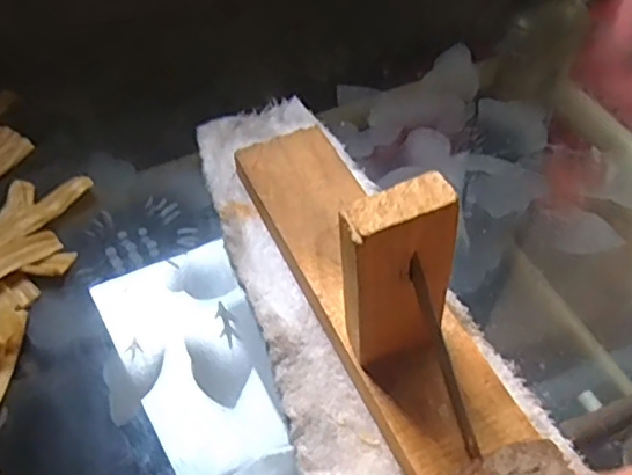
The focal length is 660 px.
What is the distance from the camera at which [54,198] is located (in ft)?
1.381

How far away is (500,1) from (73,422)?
490mm

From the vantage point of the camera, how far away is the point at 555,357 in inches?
28.79

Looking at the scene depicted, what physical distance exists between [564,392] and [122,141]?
20.98 inches

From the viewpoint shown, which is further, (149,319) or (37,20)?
(37,20)

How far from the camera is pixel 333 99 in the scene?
49.0 centimetres

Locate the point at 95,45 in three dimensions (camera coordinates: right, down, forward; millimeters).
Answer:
(-177, -153, 529)

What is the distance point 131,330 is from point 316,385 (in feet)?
0.360

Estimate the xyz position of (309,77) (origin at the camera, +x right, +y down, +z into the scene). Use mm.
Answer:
(-5, -120, 504)

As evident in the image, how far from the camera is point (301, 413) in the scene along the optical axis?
0.322 m

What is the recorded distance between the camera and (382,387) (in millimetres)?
315

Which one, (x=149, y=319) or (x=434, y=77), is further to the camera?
(x=434, y=77)

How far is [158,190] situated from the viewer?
1.430 feet

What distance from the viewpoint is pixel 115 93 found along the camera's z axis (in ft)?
1.670

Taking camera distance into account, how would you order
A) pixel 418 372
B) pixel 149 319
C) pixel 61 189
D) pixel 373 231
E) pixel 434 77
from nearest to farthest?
pixel 373 231
pixel 418 372
pixel 149 319
pixel 61 189
pixel 434 77

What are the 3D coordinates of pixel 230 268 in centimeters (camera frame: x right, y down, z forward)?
(-5.1, 1.8, 39.1)

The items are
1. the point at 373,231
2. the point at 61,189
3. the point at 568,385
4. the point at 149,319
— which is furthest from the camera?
the point at 568,385

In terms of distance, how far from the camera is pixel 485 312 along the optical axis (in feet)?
2.471

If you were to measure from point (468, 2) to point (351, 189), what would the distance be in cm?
29.0

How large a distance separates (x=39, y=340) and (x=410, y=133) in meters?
0.272

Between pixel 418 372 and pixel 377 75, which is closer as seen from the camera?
pixel 418 372

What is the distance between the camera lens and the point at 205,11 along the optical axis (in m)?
0.563

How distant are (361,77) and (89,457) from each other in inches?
12.98
